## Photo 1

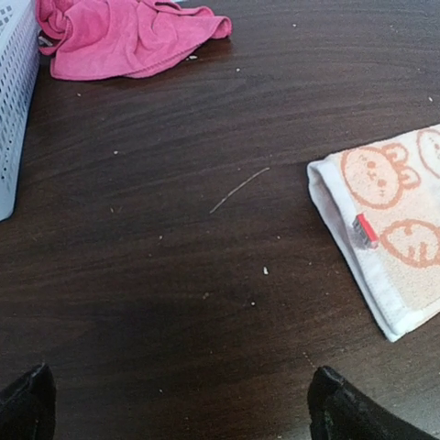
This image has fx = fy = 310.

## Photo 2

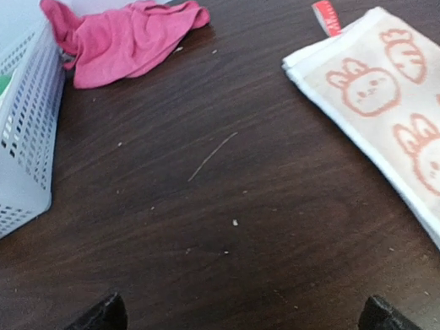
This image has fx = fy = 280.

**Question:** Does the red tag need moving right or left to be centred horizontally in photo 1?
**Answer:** left

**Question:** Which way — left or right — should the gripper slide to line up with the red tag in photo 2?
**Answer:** right

